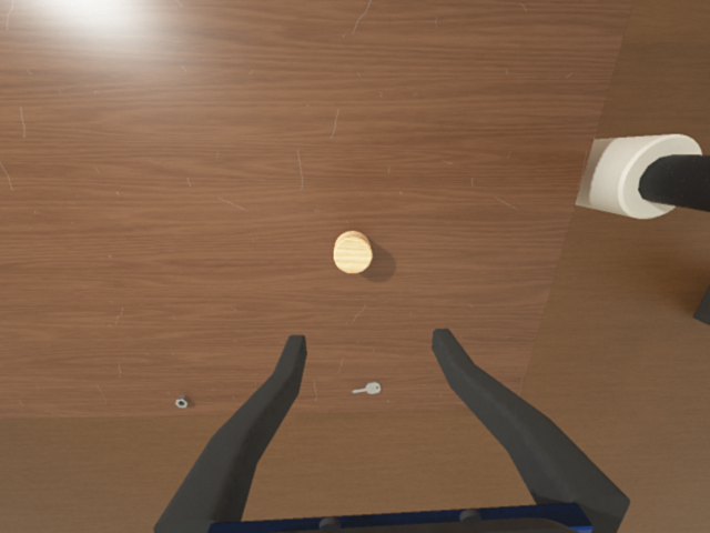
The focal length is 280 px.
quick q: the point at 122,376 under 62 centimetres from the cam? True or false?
True
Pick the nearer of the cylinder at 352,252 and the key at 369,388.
The cylinder
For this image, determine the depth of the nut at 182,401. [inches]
17.1 inches
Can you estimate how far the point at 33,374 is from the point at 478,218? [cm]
66.2 centimetres
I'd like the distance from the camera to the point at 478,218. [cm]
34.1 centimetres
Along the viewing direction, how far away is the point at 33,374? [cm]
41.0 centimetres
